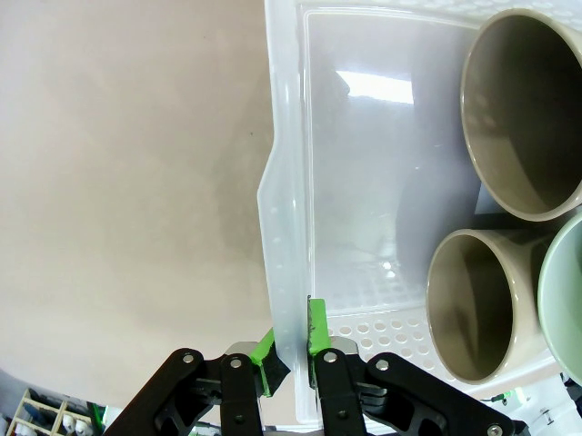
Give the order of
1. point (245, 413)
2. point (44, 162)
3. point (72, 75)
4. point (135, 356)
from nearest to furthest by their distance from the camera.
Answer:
1. point (245, 413)
2. point (72, 75)
3. point (44, 162)
4. point (135, 356)

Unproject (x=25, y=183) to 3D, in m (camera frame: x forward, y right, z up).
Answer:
(0.166, -0.176, 0.026)

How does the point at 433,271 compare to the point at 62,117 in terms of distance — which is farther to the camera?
the point at 433,271

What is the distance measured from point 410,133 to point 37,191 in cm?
22.9

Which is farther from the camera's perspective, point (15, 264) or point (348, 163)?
point (15, 264)

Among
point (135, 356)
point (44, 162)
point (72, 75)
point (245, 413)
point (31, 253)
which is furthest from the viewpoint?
point (135, 356)

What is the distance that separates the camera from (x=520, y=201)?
0.138 meters

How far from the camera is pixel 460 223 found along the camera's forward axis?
188 mm

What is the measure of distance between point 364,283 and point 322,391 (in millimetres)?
135

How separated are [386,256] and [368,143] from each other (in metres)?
0.076

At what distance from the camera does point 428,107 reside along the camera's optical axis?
15.3cm

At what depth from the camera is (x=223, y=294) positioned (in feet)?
0.694

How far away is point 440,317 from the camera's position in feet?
0.614

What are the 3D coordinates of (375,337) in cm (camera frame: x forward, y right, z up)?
(21.1, 5.8, -7.8)

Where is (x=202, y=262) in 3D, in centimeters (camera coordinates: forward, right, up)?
(19.8, -5.5, -2.5)

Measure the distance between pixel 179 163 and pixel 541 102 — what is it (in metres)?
0.210

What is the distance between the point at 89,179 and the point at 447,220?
217mm

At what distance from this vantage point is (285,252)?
0.315 ft

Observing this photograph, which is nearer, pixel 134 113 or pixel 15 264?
pixel 134 113

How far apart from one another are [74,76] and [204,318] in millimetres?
178

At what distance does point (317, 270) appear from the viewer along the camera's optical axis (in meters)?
0.202

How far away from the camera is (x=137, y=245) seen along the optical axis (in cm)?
19.1

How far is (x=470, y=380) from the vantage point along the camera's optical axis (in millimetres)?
150
